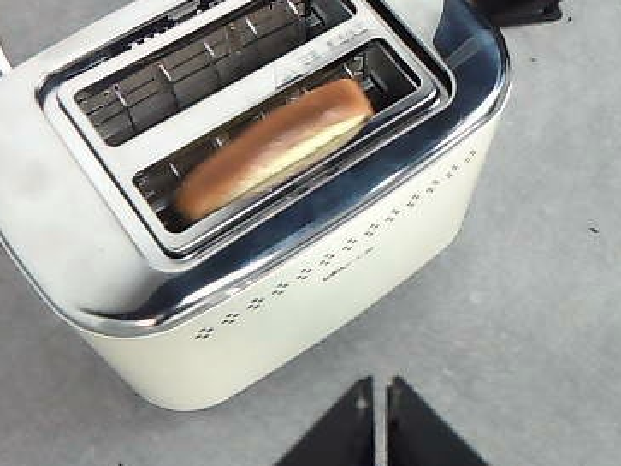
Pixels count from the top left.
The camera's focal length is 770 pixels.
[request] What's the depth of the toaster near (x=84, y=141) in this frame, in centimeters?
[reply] The camera is 34.5 cm from the toaster near (x=84, y=141).
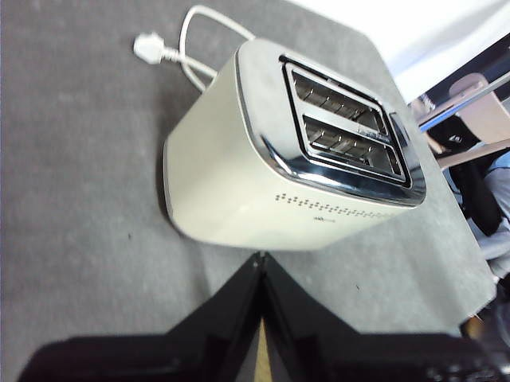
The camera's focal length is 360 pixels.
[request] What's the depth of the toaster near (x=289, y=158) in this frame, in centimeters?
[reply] The camera is 27.6 cm from the toaster near (x=289, y=158).
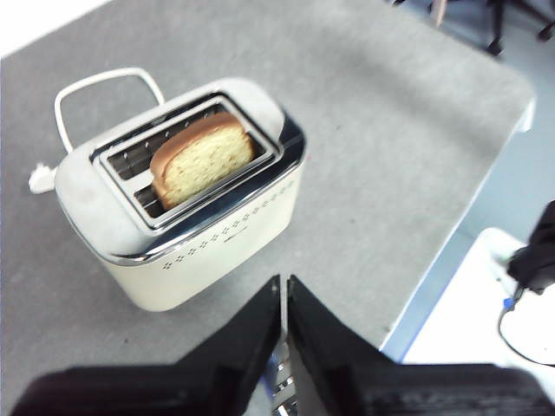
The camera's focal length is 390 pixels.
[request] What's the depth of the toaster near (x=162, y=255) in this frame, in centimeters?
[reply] The camera is 35.9 cm from the toaster near (x=162, y=255).
